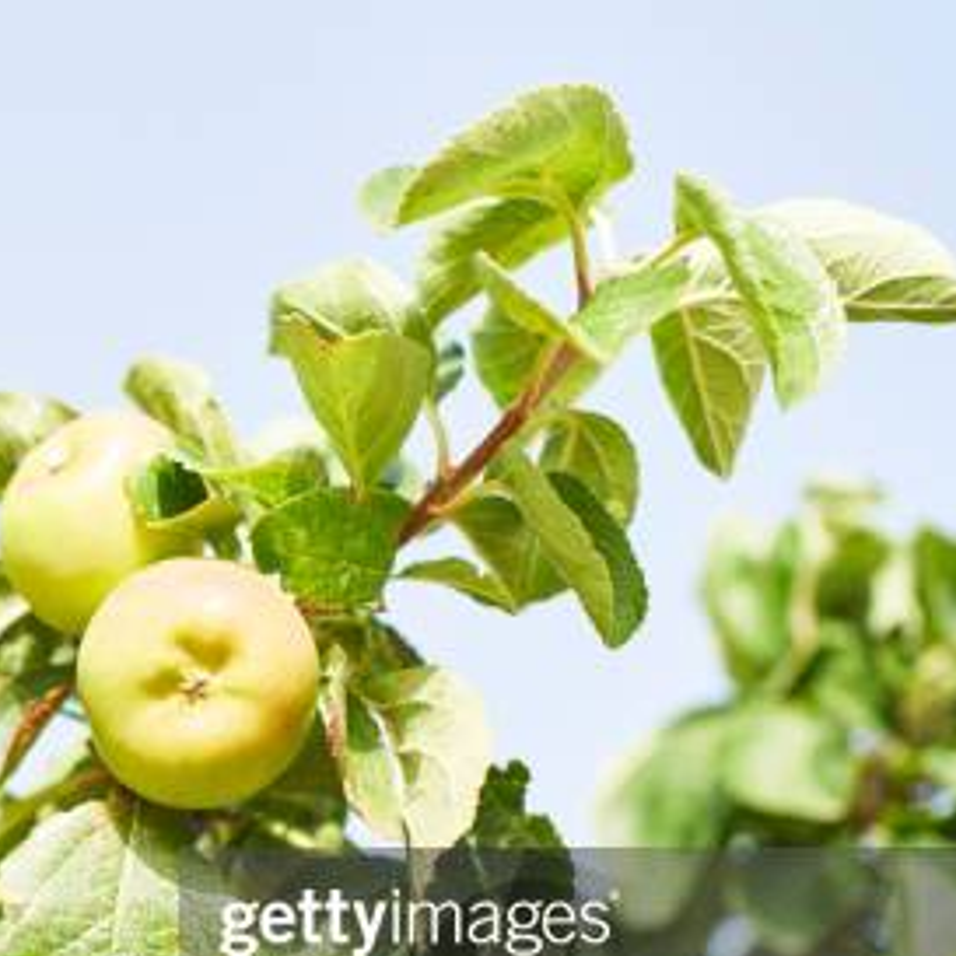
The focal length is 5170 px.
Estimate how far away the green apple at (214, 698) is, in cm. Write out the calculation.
Opposite edges: (198, 556), (198, 811)
Actual span ~ 4.9 cm
Apparent span = 811 - 556 = 255 px
Depth = focal length * actual span / apparent span = 5170 * 4.9 / 255 = 99.3 cm
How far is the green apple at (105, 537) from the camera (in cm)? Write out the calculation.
Opposite edges: (2, 572), (173, 443)
Actual span ~ 4.2 cm
Apparent span = sqrt((173 - 2)**2 + (572 - 443)**2) = 214 px
Depth = focal length * actual span / apparent span = 5170 * 4.2 / 214 = 101.5 cm
